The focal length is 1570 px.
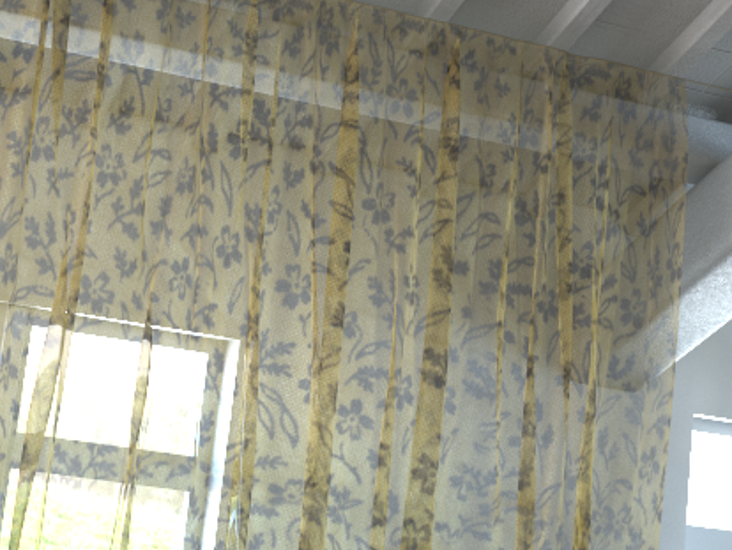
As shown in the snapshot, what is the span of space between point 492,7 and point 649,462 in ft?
18.9

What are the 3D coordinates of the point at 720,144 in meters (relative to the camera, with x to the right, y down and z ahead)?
(1.16, -0.44, 5.36)

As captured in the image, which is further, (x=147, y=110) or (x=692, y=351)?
(x=147, y=110)

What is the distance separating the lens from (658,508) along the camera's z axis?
363 inches

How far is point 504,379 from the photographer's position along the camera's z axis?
10.4m

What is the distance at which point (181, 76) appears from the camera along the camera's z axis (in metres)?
10.3

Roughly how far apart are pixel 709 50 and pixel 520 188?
218 inches

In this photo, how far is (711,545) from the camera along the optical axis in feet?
20.4

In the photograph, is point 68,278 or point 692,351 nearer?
point 692,351

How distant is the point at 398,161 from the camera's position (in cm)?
1043

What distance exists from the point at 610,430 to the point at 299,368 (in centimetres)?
210

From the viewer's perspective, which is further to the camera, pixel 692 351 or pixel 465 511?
pixel 465 511

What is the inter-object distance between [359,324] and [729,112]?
4.94m

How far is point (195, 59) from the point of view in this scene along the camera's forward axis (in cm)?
933

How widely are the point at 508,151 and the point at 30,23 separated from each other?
323cm

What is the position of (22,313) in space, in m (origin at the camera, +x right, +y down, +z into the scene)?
(-2.18, 0.26, 9.87)

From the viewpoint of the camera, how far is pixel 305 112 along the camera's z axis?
1035cm

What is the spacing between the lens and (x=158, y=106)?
33.3ft

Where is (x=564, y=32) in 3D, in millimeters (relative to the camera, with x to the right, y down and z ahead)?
(616, -756, 4952)

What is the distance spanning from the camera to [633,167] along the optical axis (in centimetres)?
1058

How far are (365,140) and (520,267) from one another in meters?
1.32
